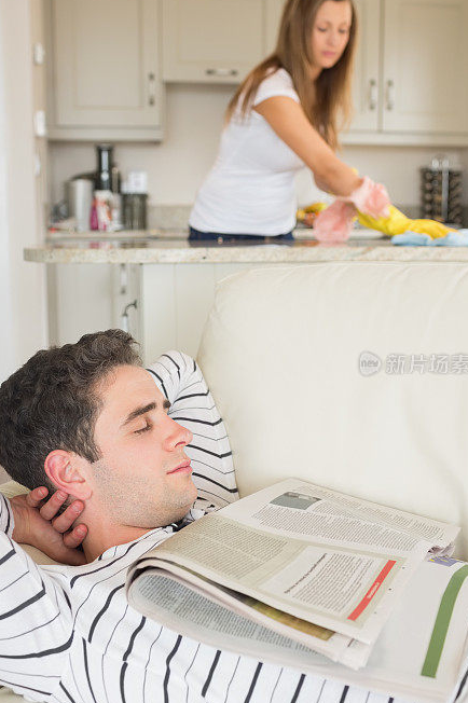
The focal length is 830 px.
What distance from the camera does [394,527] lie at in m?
1.15

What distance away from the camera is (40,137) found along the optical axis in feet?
13.3

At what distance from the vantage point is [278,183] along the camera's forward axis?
2547 millimetres

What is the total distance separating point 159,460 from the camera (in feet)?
3.71

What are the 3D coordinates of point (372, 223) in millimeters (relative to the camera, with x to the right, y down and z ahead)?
(389, -358, 2322)

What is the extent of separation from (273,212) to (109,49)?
2279mm

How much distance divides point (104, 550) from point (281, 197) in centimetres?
164

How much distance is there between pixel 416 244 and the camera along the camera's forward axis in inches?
85.1

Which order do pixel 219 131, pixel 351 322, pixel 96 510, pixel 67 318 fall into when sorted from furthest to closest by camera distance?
1. pixel 219 131
2. pixel 67 318
3. pixel 351 322
4. pixel 96 510

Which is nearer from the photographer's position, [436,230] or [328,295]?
[328,295]

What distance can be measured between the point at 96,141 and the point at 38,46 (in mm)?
885

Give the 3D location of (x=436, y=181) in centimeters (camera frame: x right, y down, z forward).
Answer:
(119, -100, 488)

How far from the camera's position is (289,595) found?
2.79ft

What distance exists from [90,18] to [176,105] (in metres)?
0.70

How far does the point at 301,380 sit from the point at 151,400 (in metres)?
0.28

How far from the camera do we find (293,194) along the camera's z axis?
2650mm

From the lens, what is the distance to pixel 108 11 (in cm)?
434

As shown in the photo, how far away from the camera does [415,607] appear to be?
3.13 ft

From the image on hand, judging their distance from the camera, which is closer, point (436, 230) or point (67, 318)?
point (436, 230)

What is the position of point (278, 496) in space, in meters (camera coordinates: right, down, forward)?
(0.07, 0.21, 1.22)

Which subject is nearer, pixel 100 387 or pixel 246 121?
pixel 100 387

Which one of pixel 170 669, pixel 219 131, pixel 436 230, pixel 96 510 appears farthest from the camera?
pixel 219 131

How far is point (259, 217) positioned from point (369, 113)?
2343mm
